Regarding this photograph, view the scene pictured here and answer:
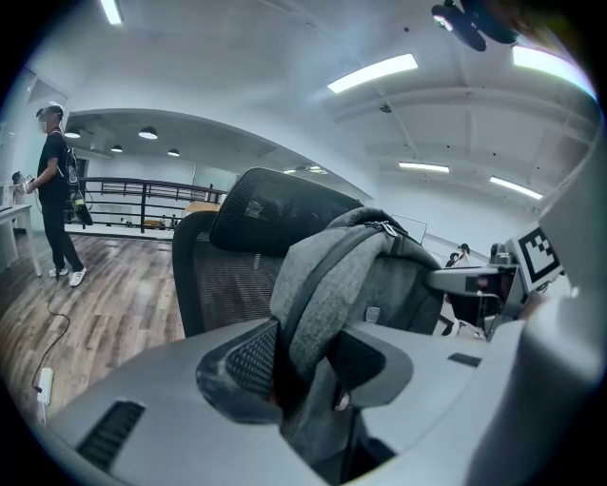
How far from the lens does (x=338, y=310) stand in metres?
0.086

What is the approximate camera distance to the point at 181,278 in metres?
0.219

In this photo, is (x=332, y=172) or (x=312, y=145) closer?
(x=312, y=145)

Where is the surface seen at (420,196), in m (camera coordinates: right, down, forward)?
(3.812, -1.544, 3.817)

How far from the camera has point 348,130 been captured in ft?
11.265

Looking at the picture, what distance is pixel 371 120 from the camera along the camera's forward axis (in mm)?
2681

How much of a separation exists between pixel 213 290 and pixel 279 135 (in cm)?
342.6

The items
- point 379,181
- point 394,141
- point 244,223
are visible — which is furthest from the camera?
point 379,181

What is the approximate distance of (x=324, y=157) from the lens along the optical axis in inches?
136.24

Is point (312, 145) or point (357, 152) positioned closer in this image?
point (312, 145)

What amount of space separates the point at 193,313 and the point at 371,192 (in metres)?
5.791

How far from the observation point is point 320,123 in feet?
9.823

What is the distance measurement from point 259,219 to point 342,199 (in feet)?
0.667

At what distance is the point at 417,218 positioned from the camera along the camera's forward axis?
12.828 ft

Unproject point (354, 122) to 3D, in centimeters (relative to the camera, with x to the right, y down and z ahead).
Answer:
(132.2, -317.1, 298.5)

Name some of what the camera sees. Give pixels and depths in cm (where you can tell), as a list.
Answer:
- chair (276, 205): 26.3 cm
- bag (380, 281)

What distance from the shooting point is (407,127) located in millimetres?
2393

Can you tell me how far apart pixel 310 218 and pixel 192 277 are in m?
0.266
